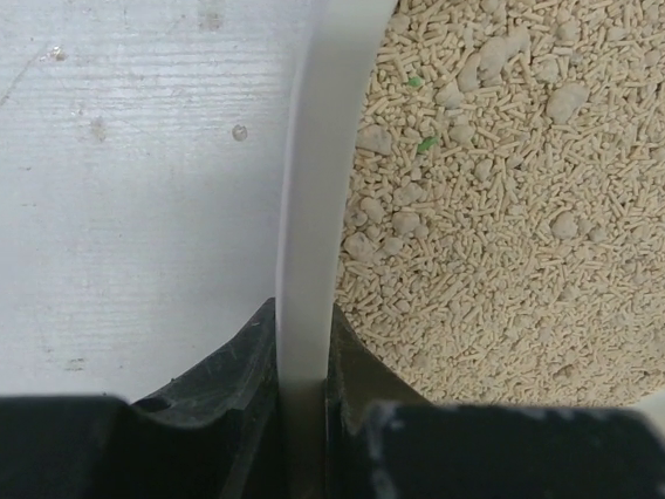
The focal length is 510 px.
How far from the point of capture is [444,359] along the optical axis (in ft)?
0.698

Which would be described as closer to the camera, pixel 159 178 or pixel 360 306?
pixel 360 306

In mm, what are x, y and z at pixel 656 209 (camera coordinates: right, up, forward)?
(137, 17, 214)

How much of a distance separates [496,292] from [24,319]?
0.658ft

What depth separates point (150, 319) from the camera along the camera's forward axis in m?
0.226

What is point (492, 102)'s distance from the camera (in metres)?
0.154

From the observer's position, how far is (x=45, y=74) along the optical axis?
0.657 feet

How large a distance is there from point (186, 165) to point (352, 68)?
6.04 inches

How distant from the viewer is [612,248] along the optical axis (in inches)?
8.46

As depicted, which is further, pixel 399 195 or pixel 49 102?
pixel 49 102

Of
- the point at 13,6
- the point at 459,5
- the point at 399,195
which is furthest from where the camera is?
the point at 13,6

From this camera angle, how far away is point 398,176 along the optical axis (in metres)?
0.154

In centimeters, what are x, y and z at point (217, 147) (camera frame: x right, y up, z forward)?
(-5.0, 4.4, 21.8)

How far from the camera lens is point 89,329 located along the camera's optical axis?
22.2 centimetres

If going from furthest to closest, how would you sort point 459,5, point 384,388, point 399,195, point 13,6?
point 13,6 > point 399,195 > point 459,5 > point 384,388

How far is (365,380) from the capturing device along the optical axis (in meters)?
0.087

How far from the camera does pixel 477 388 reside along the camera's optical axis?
9.08 inches

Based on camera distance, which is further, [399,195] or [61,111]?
[61,111]

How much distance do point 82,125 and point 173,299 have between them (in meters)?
0.082

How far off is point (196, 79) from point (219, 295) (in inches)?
3.72

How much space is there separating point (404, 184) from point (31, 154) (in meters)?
0.155

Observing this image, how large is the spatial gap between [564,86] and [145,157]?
0.162m

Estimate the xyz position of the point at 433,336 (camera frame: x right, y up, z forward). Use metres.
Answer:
(0.041, -0.035, 0.203)
